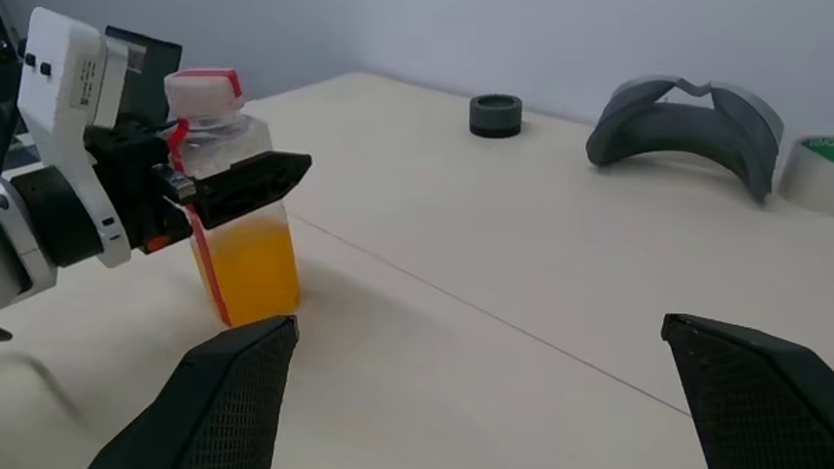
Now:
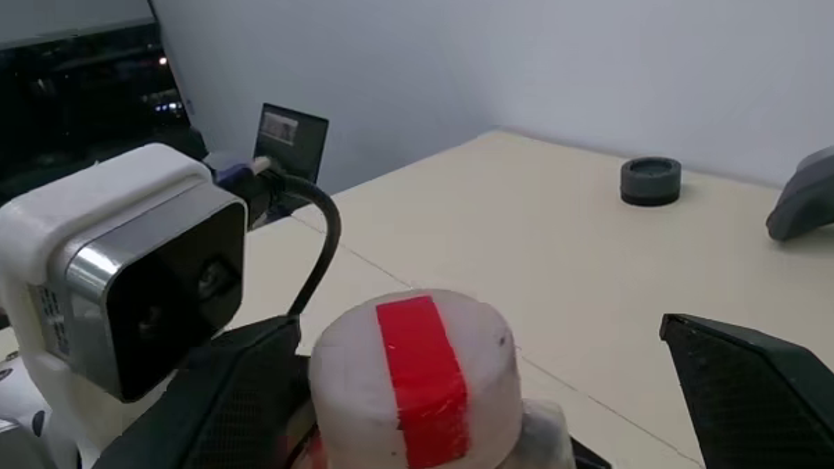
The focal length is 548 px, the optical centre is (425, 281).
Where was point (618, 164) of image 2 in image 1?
[467, 99]
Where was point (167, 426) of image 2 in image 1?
on the gripper
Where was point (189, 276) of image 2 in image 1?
moved
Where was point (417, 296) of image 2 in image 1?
moved
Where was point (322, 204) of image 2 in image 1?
moved
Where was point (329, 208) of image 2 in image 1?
moved
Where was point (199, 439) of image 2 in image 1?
on the gripper
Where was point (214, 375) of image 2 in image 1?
on the gripper
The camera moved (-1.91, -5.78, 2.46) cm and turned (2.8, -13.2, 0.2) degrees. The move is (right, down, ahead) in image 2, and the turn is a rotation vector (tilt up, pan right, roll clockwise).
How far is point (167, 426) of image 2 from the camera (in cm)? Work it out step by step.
In image 1: it moves with the camera, so can't triangulate
Depth ~ 6.4 cm
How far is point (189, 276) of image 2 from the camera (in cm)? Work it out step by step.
In image 1: it moved, so can't triangulate
Depth ~ 12.1 cm
